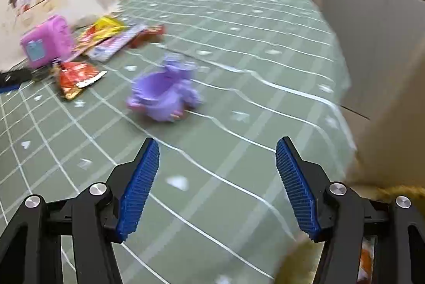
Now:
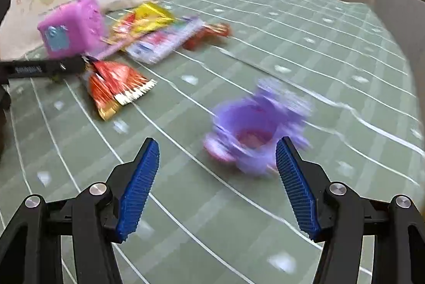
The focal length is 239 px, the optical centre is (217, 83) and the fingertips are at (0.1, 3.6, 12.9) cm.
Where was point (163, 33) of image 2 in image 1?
[114, 38]
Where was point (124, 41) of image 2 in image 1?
[85, 47]
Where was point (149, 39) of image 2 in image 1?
[104, 43]
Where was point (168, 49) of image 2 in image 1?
[116, 48]
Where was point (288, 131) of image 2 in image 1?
[180, 85]
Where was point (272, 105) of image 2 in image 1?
[170, 69]
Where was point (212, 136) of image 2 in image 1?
[130, 96]
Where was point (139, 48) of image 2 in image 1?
[95, 51]
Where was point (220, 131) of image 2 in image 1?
[135, 92]
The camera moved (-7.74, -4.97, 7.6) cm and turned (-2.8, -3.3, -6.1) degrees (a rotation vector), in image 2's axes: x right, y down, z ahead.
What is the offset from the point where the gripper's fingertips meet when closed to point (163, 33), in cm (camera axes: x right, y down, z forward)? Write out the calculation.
Match in image 1: (114, 38)
Lens distortion: too large to triangulate
Depth by eye: about 34.0 cm
Right of the camera: about -8.0 cm
Down from the camera: about -7.3 cm
From the fingertips = (right, down, depth) - fingertips = (-8.0, -7.3, 34.0) - (0.1, 3.6, 12.9) = (-8.1, -10.9, 21.1) cm
If I closed now, would that point be between the fingertips? no
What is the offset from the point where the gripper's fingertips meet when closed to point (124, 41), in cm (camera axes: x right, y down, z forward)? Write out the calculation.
Match in image 1: (85, 47)
Lens distortion: too large to triangulate
Depth by eye: about 32.3 cm
Right of the camera: about -13.5 cm
Down from the camera: about -6.0 cm
From the fingertips = (right, down, depth) - fingertips = (-13.5, -6.0, 32.3) - (0.1, 3.6, 12.9) = (-13.6, -9.6, 19.4) cm
If I closed now, would that point be between the fingertips? no
